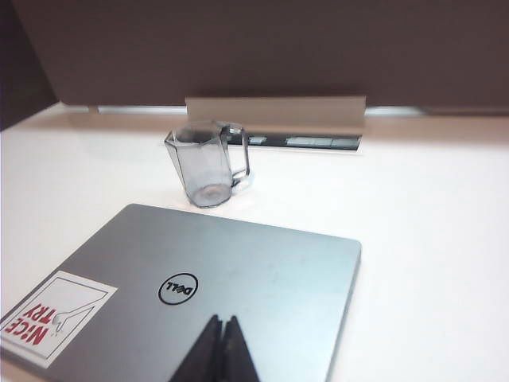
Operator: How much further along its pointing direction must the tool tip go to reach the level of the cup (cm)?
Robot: 34.9 cm.
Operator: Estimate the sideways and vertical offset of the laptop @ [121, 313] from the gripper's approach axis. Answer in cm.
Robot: 12.7 cm left, then 20.3 cm down.
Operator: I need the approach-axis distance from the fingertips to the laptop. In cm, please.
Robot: 17.1 cm.
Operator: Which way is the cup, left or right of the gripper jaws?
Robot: Left.
